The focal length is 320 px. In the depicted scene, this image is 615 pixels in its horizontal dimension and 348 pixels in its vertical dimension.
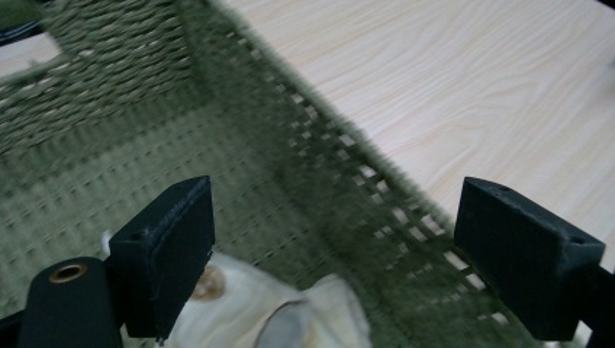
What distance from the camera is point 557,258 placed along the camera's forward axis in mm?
64

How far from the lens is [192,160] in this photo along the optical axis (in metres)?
0.263

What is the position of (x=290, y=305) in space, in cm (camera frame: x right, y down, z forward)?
(-1.0, 7.5, 17.9)

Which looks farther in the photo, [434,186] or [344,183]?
[434,186]

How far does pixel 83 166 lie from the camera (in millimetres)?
257

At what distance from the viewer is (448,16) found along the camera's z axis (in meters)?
0.387

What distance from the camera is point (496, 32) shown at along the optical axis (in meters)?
0.375

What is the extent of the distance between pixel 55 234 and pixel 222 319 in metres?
0.154

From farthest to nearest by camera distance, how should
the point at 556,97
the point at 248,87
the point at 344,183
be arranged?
the point at 556,97, the point at 248,87, the point at 344,183

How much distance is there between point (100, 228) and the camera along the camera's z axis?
23.3cm

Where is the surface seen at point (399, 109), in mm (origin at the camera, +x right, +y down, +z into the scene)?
(90, -63, 307)

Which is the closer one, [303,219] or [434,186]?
[303,219]

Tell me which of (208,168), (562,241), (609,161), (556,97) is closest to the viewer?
(562,241)

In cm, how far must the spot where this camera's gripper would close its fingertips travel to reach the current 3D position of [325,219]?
10.2

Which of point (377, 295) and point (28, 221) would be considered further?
point (28, 221)

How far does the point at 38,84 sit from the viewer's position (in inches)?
8.95

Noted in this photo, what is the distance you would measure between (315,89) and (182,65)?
12.6 cm

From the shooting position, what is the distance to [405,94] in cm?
31.7

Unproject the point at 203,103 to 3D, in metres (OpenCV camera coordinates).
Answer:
(-0.096, -0.065, 0.290)

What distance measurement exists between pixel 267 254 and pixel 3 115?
0.218 metres

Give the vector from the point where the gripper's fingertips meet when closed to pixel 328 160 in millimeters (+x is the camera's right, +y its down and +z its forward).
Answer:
(2, -15, 54)

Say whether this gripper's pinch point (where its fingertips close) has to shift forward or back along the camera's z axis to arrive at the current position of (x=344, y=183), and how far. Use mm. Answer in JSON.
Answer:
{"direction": "forward", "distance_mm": 53}

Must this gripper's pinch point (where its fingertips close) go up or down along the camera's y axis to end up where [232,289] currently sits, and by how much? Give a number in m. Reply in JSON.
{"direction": "down", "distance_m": 0.058}

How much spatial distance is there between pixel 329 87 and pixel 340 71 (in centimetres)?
2.6

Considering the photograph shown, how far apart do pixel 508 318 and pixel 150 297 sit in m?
0.115

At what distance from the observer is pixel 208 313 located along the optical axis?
0.174m

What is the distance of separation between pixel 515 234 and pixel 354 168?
0.083 m
